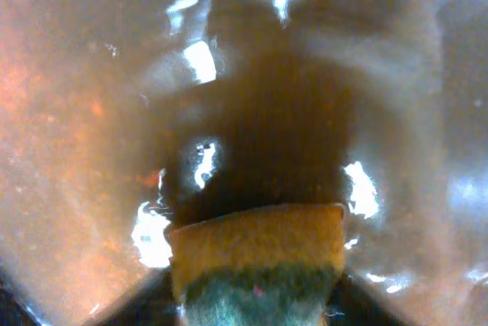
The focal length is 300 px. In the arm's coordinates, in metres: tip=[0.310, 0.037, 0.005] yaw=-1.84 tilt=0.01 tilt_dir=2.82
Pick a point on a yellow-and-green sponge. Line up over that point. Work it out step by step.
Yellow-and-green sponge: pixel (254, 244)
Where the gripper would land: (250, 274)
Gap right in the picture ≈ 0.001 m
Gap up in the picture ≈ 0.018 m
Picture right, in the arm's axes = (cos(yaw), sin(yaw)) = (cos(-1.84), sin(-1.84)) = (-0.266, -0.964)
Picture up, in the arm's axes = (-sin(yaw), cos(yaw)) = (0.964, -0.266)
Move = gap right · picture right + gap up · picture up = 0.001 · (-0.266, -0.964) + 0.018 · (0.964, -0.266) = (0.017, -0.006) m
New position = tip + move = (0.310, 0.037) + (0.017, -0.006) = (0.327, 0.031) m
Length of the move = √(0.017² + (-0.006)²) = 0.018 m
Already lined up (within 0.02 m)? 0.018 < 0.02, so yes
